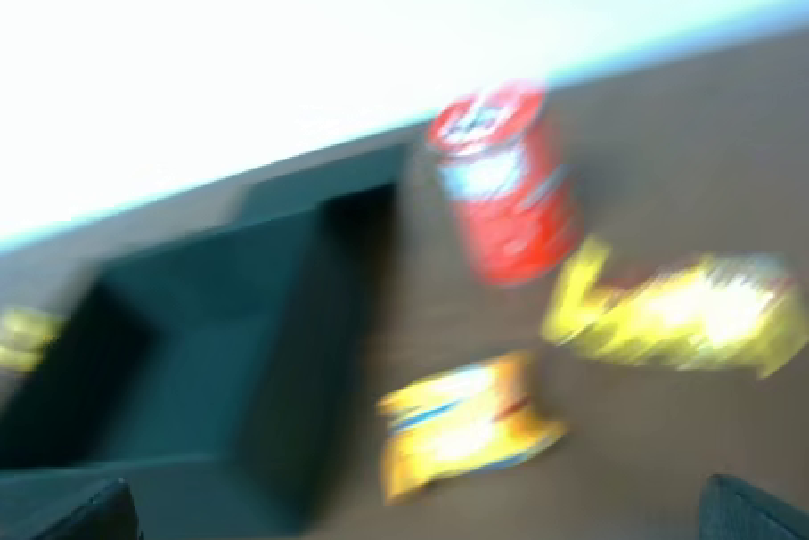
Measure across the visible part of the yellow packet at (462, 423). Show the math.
Actual size: about 5.1 cm
Edges: (447, 371), (477, 470)
Size in pixels = sqrt((477 - 447)^2 + (470 - 371)^2) = 103 px
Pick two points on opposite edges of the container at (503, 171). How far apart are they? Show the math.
Actual size: about 11.6 cm
Edges: (478, 91), (532, 276)
Size in pixels = sqrt((532 - 478)^2 + (276 - 91)^2) = 193 px
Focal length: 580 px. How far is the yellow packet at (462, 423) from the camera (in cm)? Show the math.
Depth = focal length * actual size / size in pixels = 580 * 5.1 / 103 = 28.7 cm
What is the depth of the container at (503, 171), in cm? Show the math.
Depth = focal length * actual size / size in pixels = 580 * 11.6 / 193 = 34.9 cm
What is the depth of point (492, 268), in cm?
37.3
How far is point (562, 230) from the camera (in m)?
0.358
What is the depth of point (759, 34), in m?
0.466
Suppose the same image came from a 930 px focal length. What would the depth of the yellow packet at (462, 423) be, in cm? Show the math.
Depth = focal length * actual size / size in pixels = 930 * 5.1 / 103 = 46.0 cm
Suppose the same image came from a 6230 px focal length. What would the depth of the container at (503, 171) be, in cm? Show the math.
Depth = focal length * actual size / size in pixels = 6230 * 11.6 / 193 = 374.4 cm
